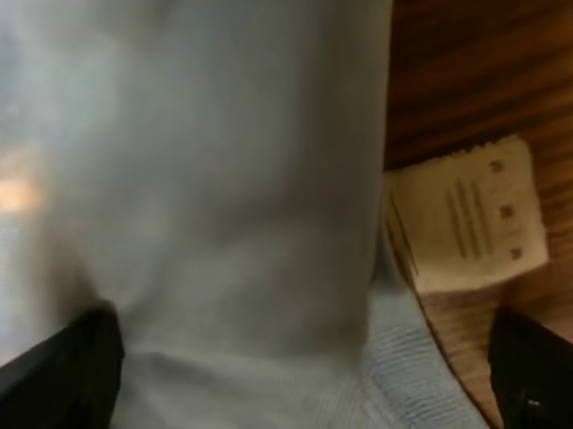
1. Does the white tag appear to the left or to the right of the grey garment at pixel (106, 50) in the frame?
Right.
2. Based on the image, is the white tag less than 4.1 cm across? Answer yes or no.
Yes.
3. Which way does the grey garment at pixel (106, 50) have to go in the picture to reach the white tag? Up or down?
Down.
